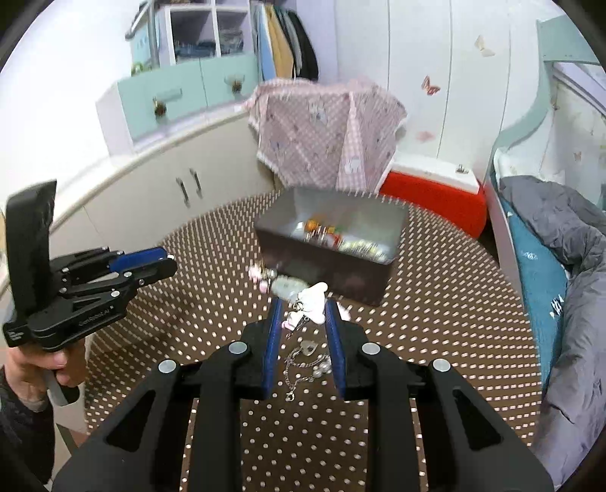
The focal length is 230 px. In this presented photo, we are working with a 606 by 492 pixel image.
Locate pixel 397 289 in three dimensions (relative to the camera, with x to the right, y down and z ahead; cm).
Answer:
(10.7, 4.8, 24.6)

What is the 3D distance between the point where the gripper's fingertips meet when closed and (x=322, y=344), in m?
0.098

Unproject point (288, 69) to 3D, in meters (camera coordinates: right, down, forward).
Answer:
(-0.073, -0.966, 1.002)

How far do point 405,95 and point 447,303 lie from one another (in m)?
1.491

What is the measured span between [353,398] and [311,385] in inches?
5.38

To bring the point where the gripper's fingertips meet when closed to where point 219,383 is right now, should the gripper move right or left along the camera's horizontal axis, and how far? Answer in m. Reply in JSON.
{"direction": "left", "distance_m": 0.025}

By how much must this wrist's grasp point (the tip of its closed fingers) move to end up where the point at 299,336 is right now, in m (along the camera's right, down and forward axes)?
(-0.003, 0.050, 0.086)

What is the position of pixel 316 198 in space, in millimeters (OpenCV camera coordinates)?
(19, -63, 301)

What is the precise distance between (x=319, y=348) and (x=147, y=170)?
0.752 meters

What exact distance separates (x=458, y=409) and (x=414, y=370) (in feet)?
0.072

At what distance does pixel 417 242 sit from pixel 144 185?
2.549 ft

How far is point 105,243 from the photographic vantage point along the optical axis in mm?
546

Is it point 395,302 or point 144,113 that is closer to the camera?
point 395,302

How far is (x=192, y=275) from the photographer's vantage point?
0.281 metres

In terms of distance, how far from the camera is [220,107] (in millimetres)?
878

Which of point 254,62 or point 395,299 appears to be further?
point 254,62

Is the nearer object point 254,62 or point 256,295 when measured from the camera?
point 256,295

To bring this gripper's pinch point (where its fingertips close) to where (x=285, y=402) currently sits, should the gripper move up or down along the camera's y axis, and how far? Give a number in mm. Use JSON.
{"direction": "down", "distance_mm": 95}

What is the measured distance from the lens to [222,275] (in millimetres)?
280

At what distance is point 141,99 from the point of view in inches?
21.78

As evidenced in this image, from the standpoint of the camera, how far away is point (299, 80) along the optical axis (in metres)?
1.028

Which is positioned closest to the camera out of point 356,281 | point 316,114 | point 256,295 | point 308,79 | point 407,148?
point 356,281

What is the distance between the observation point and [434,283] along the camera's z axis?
0.243m

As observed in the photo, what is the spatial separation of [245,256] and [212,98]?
0.894m

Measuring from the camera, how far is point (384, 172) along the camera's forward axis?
1244 millimetres

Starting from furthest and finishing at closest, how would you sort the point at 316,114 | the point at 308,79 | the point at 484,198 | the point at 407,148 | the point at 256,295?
the point at 407,148 > the point at 308,79 > the point at 484,198 > the point at 316,114 > the point at 256,295

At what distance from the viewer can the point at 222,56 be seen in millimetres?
752
